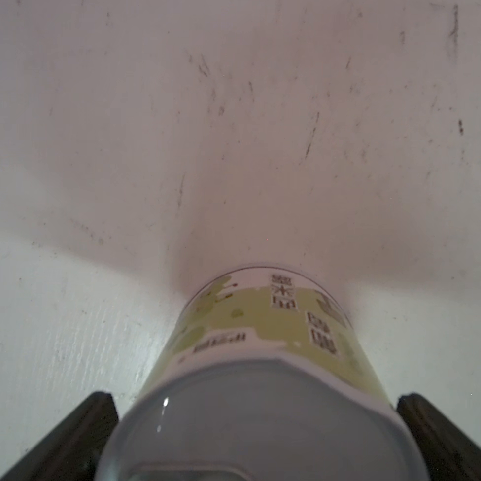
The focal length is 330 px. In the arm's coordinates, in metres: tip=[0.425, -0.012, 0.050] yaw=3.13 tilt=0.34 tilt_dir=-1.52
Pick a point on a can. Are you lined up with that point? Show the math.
Can: pixel (271, 333)
Where the gripper would land: (254, 412)
Offset right in the image ≈ 0.005 m
Offset up in the image ≈ 0.029 m
Image right, in the arm's axes = (cos(yaw), sin(yaw)) = (cos(3.13), sin(3.13)) = (-1.000, 0.012)
Image up, in the arm's axes = (-sin(yaw), cos(yaw)) = (-0.012, -1.000)
Move = offset right × image right + offset up × image up = 0.005 × (-1.000, 0.012) + 0.029 × (-0.012, -1.000) = (-0.005, -0.029) m
Goal = tip + move = (0.425, -0.012) + (-0.005, -0.029) = (0.420, -0.041) m
Length of the move = √((-0.005)² + (-0.029)²) = 0.029 m
Lined up (within 0.02 m)? 0.029 ≥ 0.02, so no
